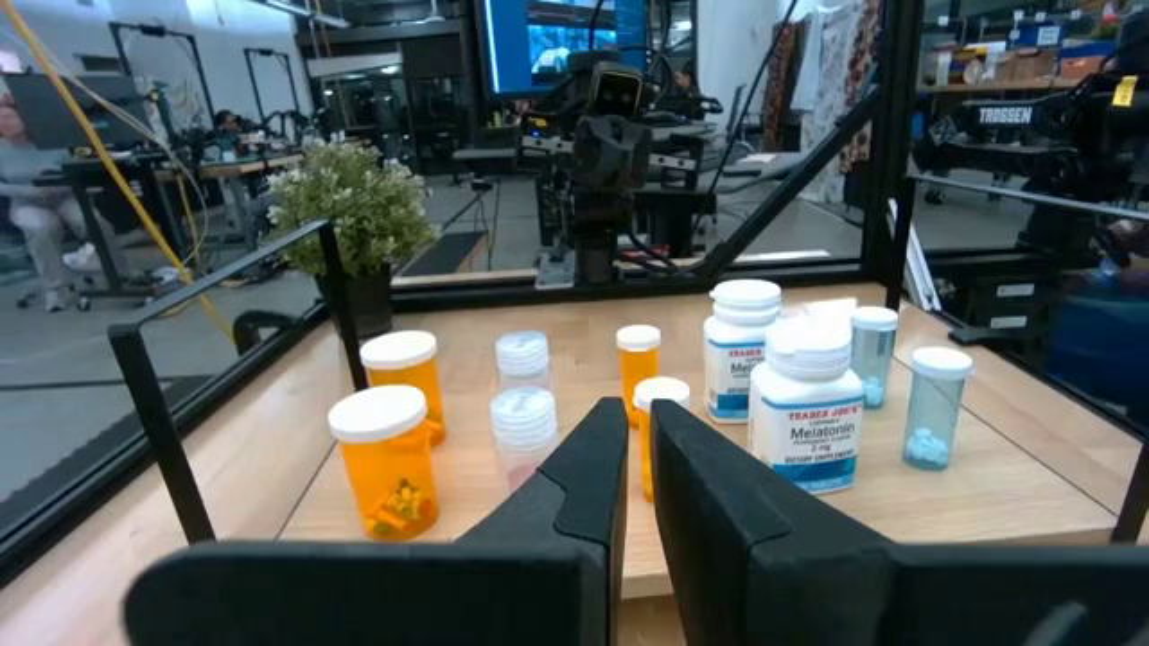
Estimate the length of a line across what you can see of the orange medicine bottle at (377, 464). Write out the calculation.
Physical span ≈ 3.9 cm
Opposite edges: (346, 468), (430, 459)
Apparent span = √((430 - 346)² + (468 - 459)²) = 84 px
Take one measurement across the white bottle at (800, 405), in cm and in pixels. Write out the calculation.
Physical span ≈ 5.2 cm
Opposite edges: (751, 405), (862, 405)
Apparent span = 862 - 751 = 111 px
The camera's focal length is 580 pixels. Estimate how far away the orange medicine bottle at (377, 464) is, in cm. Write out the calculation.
Depth = focal length · physical span / apparent span = 580 · 3.9 / 84 = 26.9 cm
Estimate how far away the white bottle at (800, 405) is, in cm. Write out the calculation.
Depth = focal length · physical span / apparent span = 580 · 5.2 / 111 = 27.2 cm
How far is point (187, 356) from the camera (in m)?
3.12
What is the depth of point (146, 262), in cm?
408.5
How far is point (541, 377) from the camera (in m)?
0.36
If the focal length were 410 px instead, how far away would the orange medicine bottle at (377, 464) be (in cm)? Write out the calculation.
Depth = focal length · physical span / apparent span = 410 · 3.9 / 84 = 19.0 cm
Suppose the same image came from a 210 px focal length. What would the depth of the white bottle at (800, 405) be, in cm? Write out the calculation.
Depth = focal length · physical span / apparent span = 210 · 5.2 / 111 = 9.8 cm
